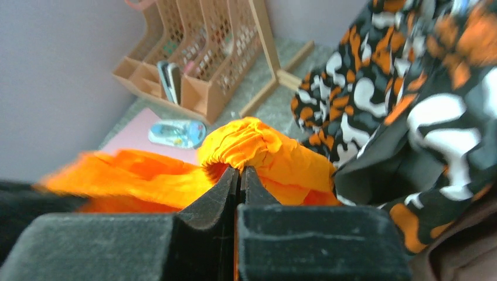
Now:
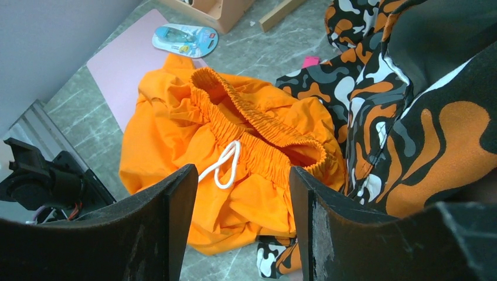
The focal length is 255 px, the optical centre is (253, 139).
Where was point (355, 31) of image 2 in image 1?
[316, 118]
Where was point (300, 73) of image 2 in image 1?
hidden
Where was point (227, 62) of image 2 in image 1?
hidden
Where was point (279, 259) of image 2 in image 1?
out of view
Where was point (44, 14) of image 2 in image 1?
[53, 129]
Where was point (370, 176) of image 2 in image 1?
hidden
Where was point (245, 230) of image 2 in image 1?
out of view
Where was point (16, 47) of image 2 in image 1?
[27, 161]
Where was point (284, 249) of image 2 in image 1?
out of view
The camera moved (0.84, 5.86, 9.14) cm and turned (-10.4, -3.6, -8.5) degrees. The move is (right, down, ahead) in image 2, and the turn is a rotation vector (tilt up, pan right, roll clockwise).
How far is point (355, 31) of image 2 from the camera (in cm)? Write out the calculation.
Same point in image 1: (316, 118)
Lens distortion: small
Without the rotation = (316, 118) rotated by (10.4, 3.6, 8.5) degrees = (341, 81)
Shift in y = 81 − 31 = 50 px
Pixels from centre = 81 − 139 = -58 px
Depth = (focal length × move down − pixels from centre × move ahead) / shift = (255 × 5.86 − (-58) × 9.14) / 50 = (1494.3 − (-530.12)) / 50 = 2024.42 / 50 = 40.5 cm
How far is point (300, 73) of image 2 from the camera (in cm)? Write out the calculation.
Same point in image 1: hidden, so can't triangulate
Estimated depth ≈ 42.7 cm
